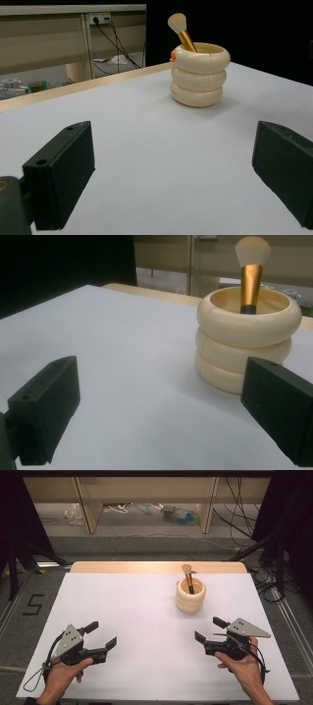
point (297, 249)-the holder at pixel (245, 337) closer to camera = holder at pixel (245, 337)
distance point (254, 252) to the holder at pixel (245, 337) (inches) = 4.2
point (170, 439) vs point (215, 390) closest = point (170, 439)
point (219, 324) camera range (inches) = 8.4
depth margin point (254, 252) over point (48, 391) (inches) = 6.9
estimated depth of point (300, 299) (inches) = 70.0
